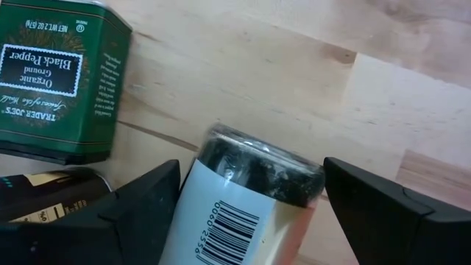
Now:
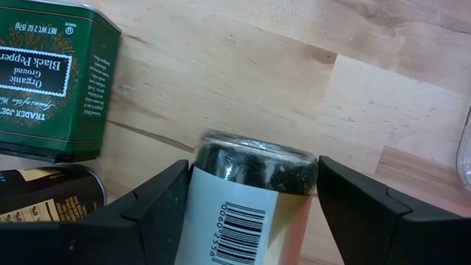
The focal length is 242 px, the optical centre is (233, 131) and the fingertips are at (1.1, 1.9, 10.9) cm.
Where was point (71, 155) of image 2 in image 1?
[81, 157]
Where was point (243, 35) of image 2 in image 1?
[258, 33]
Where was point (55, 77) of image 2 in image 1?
[66, 77]
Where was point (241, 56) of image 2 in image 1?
[255, 54]
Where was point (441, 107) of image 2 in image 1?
[468, 109]
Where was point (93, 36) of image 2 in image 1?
[103, 34]
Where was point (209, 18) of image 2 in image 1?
[223, 15]
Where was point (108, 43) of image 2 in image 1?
[119, 41]
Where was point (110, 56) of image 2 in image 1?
[121, 54]
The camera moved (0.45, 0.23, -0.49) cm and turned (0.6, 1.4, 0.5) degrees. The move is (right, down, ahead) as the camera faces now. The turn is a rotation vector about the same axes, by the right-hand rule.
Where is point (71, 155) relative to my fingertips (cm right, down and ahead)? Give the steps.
Same point in image 1: (81, 157)
Lens distortion: small
Corrected for the turn = (81, 157) rotated by (-0.6, -1.4, -0.5) degrees = (73, 161)
Parallax in y = 161 - 155 = 6 px, too small to triangulate
Depth by eye ~ 11.9 cm
Right of the camera = (x - centre x) * depth / focal length = (71 - 233) * 11.9 / 242 = -8.0 cm
Down from the camera = (y - centre y) * depth / focal length = (155 - 131) * 11.9 / 242 = 1.2 cm
From the fingertips = (right, down, depth) - fingertips = (-8.0, 1.2, 11.9) - (1.1, 1.9, 10.9) = (-9.1, -0.7, 1.0) cm
Is that point where the fingertips would close? no
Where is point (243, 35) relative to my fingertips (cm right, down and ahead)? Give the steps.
Same point in image 1: (258, 33)
Lens distortion: small
Corrected for the turn = (258, 33) rotated by (-0.6, -1.4, -0.5) degrees = (251, 36)
Parallax in x = 251 - 243 = 8 px, too small to triangulate
Depth by eye ~ 14.5 cm
Right of the camera = (x - centre x) * depth / focal length = (243 - 233) * 14.5 / 242 = 0.6 cm
Down from the camera = (y - centre y) * depth / focal length = (35 - 131) * 14.5 / 242 = -5.8 cm
From the fingertips = (right, down, depth) - fingertips = (0.6, -5.8, 14.5) - (1.1, 1.9, 10.9) = (-0.5, -7.7, 3.6) cm
Is that point where the fingertips would close? no
